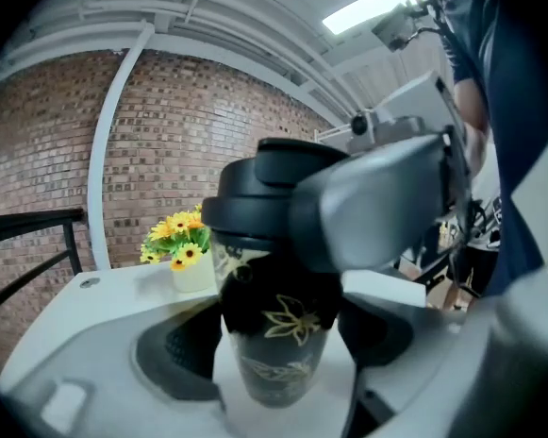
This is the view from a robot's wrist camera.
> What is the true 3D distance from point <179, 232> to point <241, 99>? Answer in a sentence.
The distance of point <179, 232> from point <241, 99> is about 57.5 inches.
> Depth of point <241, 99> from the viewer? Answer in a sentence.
Looking through the camera, point <241, 99> is about 43.7 inches away.
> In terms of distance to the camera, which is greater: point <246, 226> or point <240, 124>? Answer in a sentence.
Comparing point <246, 226> with point <240, 124>, the object at greater depth is point <240, 124>.
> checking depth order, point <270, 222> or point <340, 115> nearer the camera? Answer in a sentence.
Looking at point <270, 222> and point <340, 115>, the camera sits closer to point <270, 222>.
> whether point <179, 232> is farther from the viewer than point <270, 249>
Yes
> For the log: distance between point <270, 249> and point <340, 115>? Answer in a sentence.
Point <270, 249> and point <340, 115> are 122.6 inches apart.
